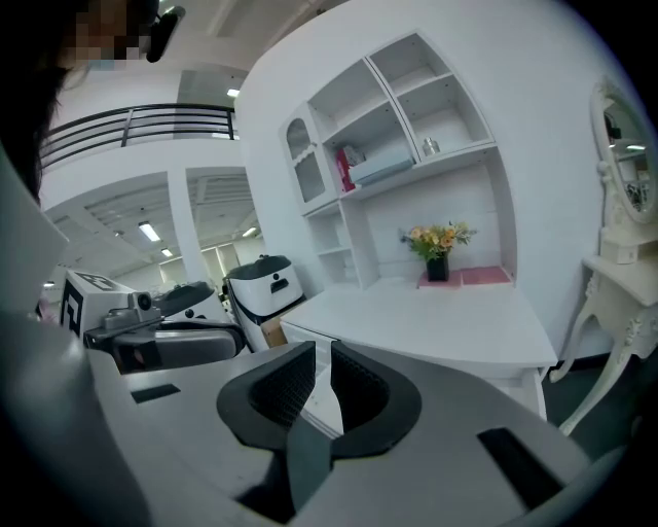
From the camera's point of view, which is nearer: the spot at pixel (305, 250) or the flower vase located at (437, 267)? the flower vase located at (437, 267)
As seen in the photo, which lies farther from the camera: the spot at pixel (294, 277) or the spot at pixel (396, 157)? the spot at pixel (294, 277)
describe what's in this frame A fisheye view past a black-tipped gripper shows a white desk with built-in shelves, with white and black machines to the left and an ornate white vanity to the right.
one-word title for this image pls Workspace
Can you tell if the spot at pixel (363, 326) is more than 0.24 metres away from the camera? yes
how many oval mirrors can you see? There is one oval mirror, on the vanity at the right.
